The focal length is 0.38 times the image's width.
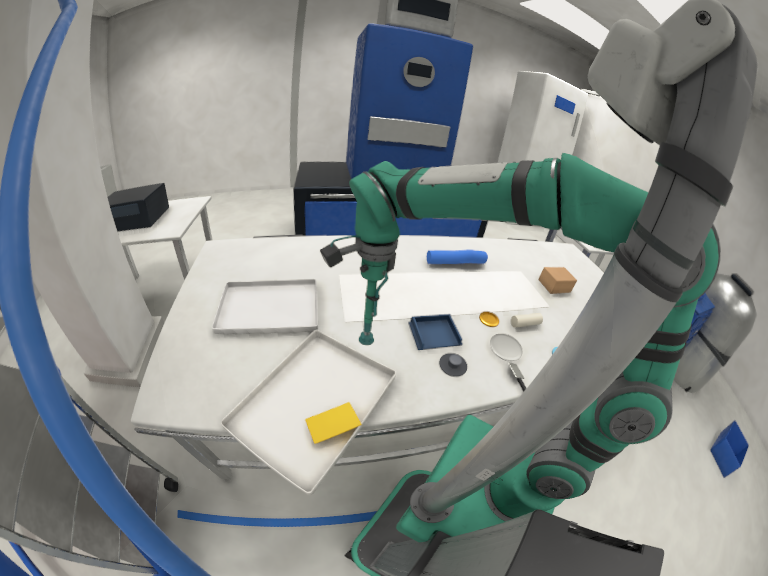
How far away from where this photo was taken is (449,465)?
1.762 ft

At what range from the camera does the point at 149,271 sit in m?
2.315

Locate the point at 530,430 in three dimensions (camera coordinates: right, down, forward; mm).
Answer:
(123, 119, 204)

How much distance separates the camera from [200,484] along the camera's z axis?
106.8 centimetres

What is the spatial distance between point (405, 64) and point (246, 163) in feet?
9.891

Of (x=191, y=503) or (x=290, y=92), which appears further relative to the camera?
(x=290, y=92)

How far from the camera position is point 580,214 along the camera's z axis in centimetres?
22.7

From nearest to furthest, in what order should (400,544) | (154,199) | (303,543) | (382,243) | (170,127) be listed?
1. (382,243)
2. (400,544)
3. (303,543)
4. (154,199)
5. (170,127)

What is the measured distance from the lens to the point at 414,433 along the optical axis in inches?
59.88

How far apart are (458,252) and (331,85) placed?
11.363ft

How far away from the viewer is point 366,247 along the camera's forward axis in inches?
17.46

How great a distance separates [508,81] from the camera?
364.0 cm

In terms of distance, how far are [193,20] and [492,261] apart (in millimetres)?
4841

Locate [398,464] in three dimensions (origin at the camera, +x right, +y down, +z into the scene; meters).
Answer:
(0.077, 0.940, 1.363)

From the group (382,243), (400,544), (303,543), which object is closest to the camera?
(382,243)

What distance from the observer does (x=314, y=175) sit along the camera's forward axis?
8.287 ft

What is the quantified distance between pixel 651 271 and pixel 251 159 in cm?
467.5

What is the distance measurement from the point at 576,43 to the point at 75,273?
6.608 metres

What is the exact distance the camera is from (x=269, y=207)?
3.631 m

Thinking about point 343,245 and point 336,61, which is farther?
point 336,61

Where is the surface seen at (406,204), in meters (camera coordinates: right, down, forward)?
(0.028, -0.105, 0.358)

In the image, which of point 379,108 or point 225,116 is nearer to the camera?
point 379,108

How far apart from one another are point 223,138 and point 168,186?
50.03 inches
